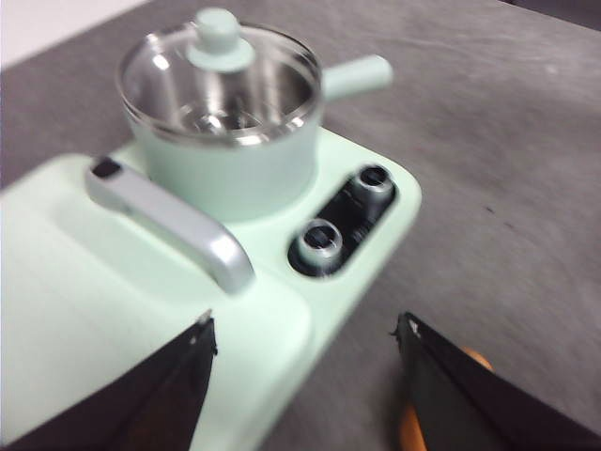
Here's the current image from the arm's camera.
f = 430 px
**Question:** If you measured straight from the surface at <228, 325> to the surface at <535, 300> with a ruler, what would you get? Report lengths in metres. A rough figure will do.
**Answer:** Around 0.28 m, point to point.

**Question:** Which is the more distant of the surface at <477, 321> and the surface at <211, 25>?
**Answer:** Probably the surface at <477, 321>.

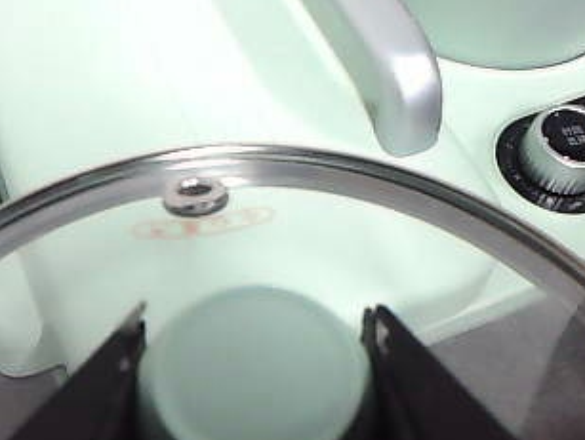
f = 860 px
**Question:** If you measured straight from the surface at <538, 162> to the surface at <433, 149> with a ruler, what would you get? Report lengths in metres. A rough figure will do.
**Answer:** Around 0.05 m, point to point.

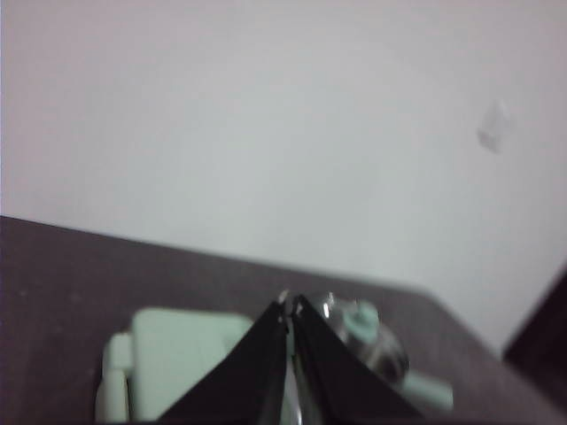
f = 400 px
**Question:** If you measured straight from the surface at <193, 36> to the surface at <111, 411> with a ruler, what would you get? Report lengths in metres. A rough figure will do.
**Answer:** Around 0.56 m, point to point.

